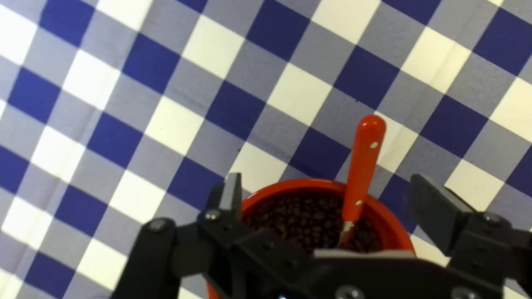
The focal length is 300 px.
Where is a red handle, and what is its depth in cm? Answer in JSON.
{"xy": [372, 125], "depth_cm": 17.5}
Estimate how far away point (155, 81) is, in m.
0.29
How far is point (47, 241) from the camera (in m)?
0.32
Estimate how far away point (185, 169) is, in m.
0.30
